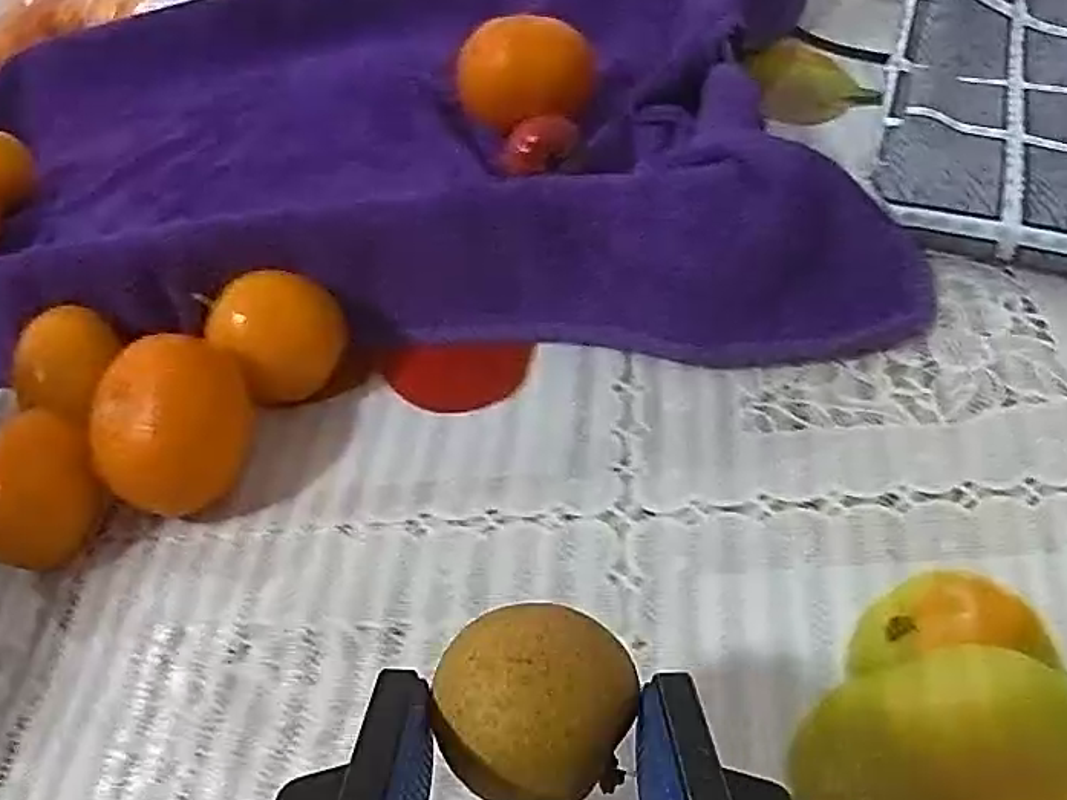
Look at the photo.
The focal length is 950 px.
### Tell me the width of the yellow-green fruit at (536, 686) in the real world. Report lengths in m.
Around 0.026 m.

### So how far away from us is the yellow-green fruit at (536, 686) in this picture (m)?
Around 0.117 m.

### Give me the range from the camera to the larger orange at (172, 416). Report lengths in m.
Around 0.190 m.

